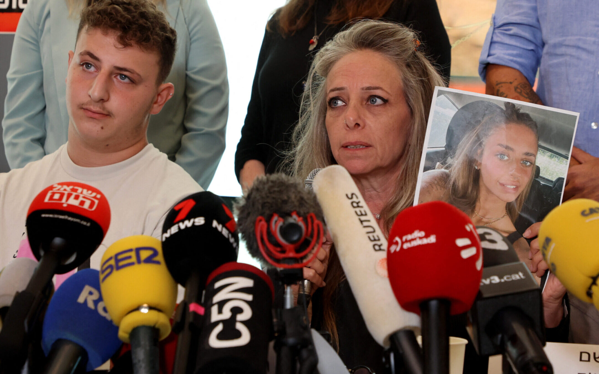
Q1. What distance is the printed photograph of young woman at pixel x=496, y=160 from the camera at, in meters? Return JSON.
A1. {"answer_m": 1.221}

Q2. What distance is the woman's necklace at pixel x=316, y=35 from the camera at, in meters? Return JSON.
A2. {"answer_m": 1.699}

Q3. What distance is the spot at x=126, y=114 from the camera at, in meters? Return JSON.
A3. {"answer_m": 1.357}

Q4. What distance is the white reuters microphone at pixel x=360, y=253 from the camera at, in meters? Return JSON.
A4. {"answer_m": 0.815}

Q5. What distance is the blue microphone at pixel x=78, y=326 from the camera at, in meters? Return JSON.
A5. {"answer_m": 0.797}

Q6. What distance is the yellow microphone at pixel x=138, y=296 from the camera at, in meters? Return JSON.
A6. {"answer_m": 0.755}

